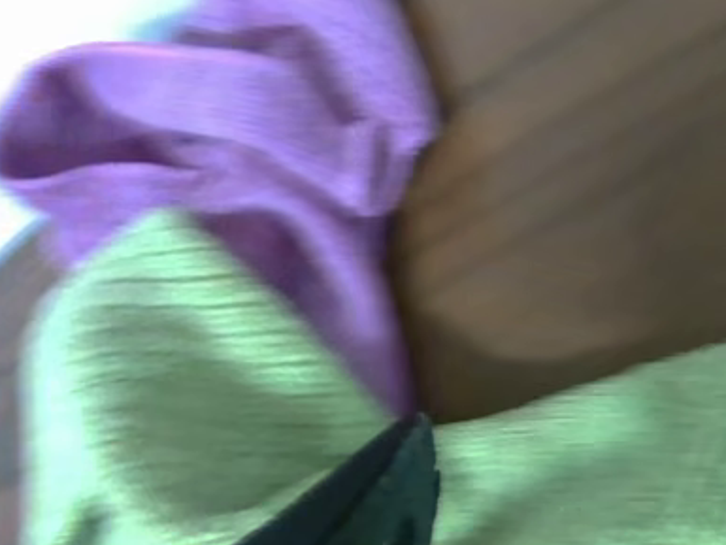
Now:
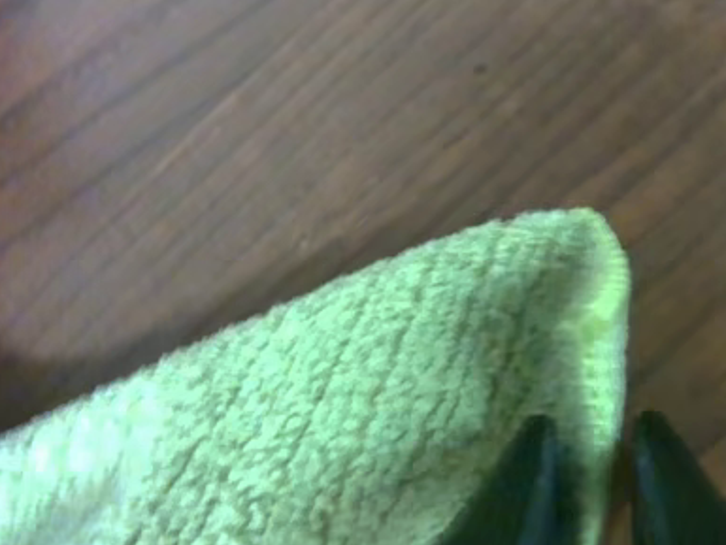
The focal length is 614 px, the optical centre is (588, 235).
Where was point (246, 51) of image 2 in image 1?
[687, 133]
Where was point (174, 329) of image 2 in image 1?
[624, 341]
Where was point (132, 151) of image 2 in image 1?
[589, 201]
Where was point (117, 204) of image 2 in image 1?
[575, 240]
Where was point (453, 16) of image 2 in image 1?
out of view
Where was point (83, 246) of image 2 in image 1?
[547, 269]
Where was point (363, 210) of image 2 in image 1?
out of view
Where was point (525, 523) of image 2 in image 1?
on the gripper
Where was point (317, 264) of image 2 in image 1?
out of view
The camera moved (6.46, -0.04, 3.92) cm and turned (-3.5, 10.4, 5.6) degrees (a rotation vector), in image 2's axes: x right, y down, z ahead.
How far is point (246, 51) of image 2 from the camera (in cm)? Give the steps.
In image 1: (687, 133)
Lens distortion: small
With the camera's turn undone = (687, 133) rotated by (3.5, -10.4, -5.6) degrees = (563, 92)
Parallax in x = 563 - 246 = 317 px
Pixels from centre = 563 - 588 = -25 px
Depth = (focal length · move right - pixels from centre · move ahead) / parallax = (614 · 6.46 - (-25) · 3.92) / 317 = (3966.44 - (-98)) / 317 = 4064.44 / 317 = 12.8 cm
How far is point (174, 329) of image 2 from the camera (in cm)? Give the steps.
In image 1: (624, 341)
Lens distortion: small
With the camera's turn undone = (624, 341) rotated by (3.5, -10.4, -5.6) degrees = (521, 305)
Parallax in x = 521 - 174 = 347 px
Pixels from centre = 521 - 588 = -67 px
Depth = (focal length · move right - pixels from centre · move ahead) / parallax = (614 · 6.46 - (-67) · 3.92) / 347 = (3966.44 - (-262.64)) / 347 = 4229.08 / 347 = 12.2 cm
